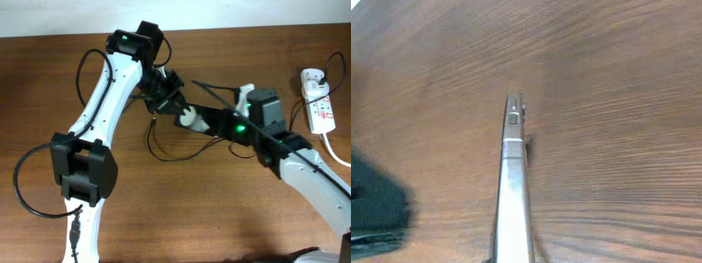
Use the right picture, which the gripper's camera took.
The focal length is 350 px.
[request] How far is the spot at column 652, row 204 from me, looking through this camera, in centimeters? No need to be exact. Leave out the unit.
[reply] 22
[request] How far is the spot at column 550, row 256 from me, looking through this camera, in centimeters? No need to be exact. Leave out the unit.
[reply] 27
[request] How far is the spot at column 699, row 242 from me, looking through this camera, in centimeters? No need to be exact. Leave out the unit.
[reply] 19
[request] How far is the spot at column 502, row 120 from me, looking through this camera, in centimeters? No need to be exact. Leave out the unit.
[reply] 33
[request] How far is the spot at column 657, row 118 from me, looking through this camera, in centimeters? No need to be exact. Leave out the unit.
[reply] 22
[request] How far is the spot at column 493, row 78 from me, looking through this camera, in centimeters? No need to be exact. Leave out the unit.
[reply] 35
